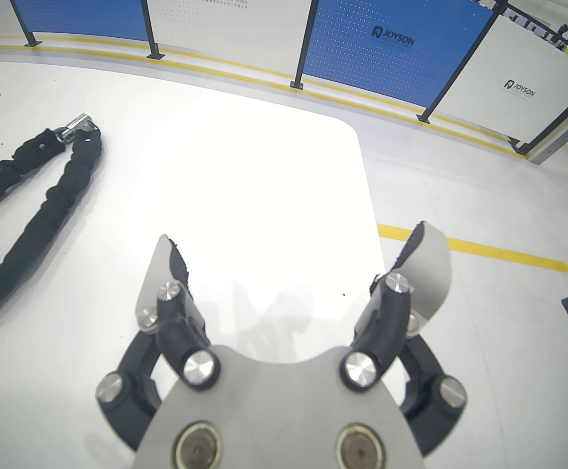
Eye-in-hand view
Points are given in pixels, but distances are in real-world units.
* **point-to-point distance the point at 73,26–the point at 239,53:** 6 feet.
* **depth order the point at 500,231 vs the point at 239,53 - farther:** The point at 239,53.
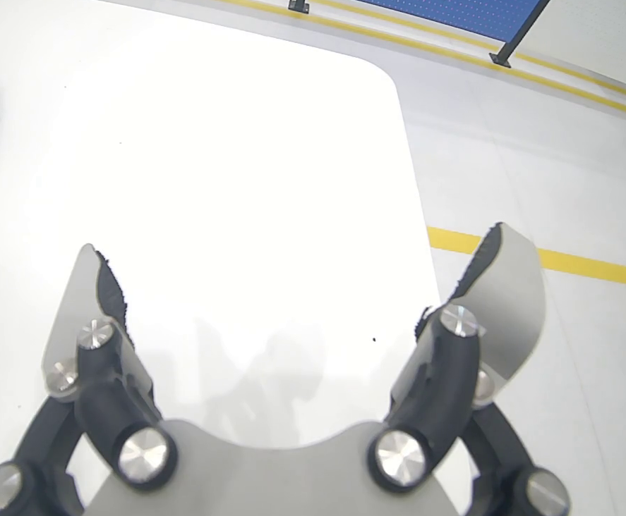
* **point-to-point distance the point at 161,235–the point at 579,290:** 5 feet.
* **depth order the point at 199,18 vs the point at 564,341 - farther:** The point at 199,18.
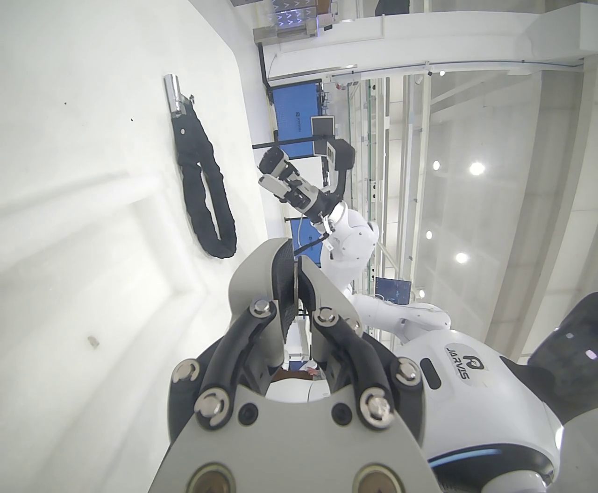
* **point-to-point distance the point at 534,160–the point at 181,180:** 16 feet.
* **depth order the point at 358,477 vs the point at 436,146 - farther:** The point at 436,146.
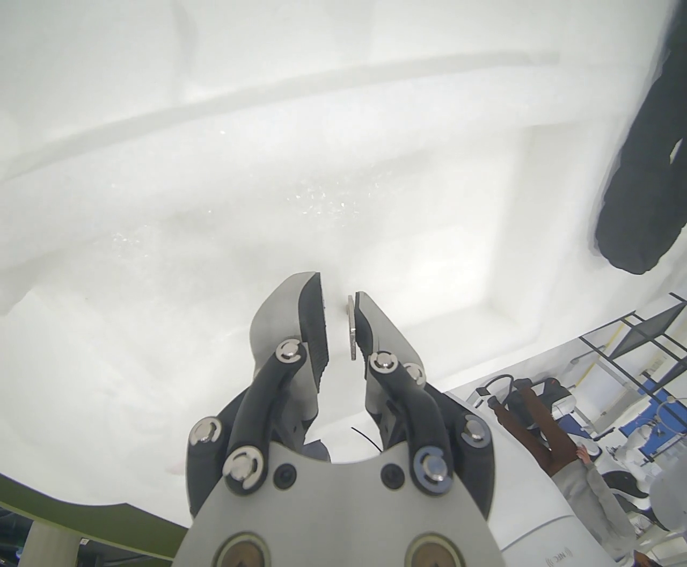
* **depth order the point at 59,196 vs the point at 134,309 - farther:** The point at 134,309.
